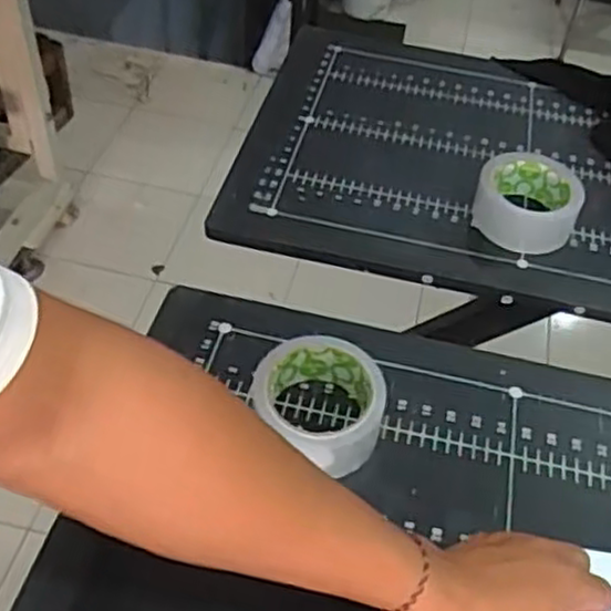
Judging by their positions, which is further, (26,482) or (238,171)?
(238,171)

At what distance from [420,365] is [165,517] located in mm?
324

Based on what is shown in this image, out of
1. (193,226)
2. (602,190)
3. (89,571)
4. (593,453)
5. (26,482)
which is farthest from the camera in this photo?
(193,226)

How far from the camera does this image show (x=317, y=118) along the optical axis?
854 millimetres

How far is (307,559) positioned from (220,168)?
1.677 meters

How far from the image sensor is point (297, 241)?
0.741m

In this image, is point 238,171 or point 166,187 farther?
point 166,187

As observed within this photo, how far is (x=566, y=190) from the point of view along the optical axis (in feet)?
2.393

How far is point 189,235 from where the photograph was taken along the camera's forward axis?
6.272 feet

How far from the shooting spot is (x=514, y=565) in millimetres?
463

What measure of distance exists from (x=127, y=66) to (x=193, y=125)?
33.1cm

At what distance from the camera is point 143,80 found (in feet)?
7.143

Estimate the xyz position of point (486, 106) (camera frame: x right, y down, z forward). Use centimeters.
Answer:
(21.0, -23.1, 87.0)

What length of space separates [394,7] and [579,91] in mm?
1665

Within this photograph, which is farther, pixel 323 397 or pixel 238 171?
pixel 238 171

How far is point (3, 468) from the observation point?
33.8cm

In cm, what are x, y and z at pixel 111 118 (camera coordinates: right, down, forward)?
(-53.3, -51.7, 212.3)

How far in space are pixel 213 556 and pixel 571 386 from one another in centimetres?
36.5

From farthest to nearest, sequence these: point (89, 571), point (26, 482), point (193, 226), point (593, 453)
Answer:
point (193, 226) > point (593, 453) > point (89, 571) > point (26, 482)

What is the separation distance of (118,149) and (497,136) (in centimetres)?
144.8

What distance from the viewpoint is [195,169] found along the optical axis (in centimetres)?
198.5

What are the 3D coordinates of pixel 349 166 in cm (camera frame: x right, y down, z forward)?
(4.9, -15.4, 83.8)

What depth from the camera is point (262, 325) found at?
664mm
